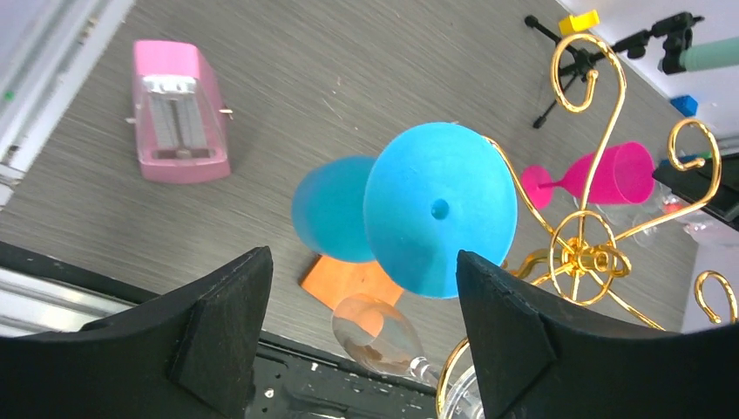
In camera coordinates, point 622,20 has a depth of 699 millimeters.
The camera's distance to point 292,281 comes out to 471 millimeters.
Out of point 402,94 and point 413,175, closest to the camera is point 413,175.
Along the camera's viewing axis, point 481,294 is 116 millimeters out.
